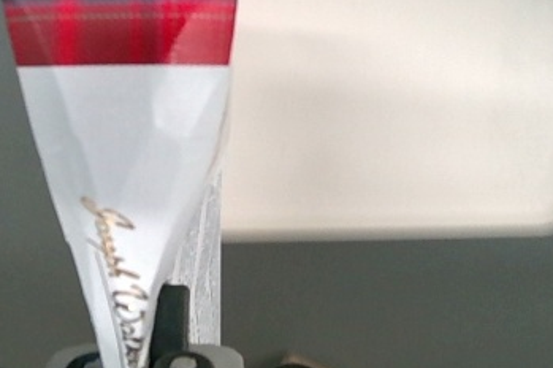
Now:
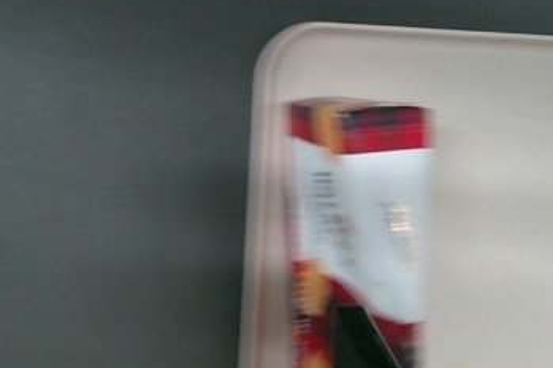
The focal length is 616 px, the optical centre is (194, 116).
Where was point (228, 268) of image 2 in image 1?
hidden
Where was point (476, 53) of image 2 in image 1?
out of view
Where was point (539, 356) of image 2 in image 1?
[360, 140]
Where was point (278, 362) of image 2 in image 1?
hidden
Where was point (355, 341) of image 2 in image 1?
on the gripper
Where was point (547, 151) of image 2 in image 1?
out of view
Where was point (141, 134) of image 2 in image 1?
out of view
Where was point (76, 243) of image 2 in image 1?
out of view
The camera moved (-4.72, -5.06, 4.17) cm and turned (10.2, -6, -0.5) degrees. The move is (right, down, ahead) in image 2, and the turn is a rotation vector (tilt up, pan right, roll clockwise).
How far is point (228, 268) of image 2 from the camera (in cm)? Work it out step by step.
In image 1: hidden, so can't triangulate
Depth: about 35.8 cm
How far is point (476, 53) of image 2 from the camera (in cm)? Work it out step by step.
In image 1: out of view, so can't triangulate
Depth: about 35.9 cm
